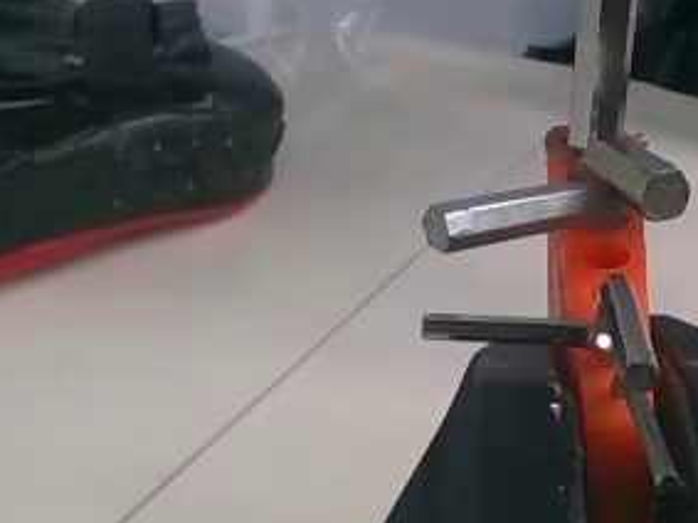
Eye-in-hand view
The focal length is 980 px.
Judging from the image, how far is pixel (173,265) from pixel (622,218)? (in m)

0.37 meters

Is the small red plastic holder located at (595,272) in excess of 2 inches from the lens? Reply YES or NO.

YES

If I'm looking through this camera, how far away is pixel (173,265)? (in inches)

18 inches

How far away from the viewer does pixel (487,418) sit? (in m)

0.07 meters

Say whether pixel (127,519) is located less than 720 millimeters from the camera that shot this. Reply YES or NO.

YES

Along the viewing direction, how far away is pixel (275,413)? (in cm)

35 centimeters

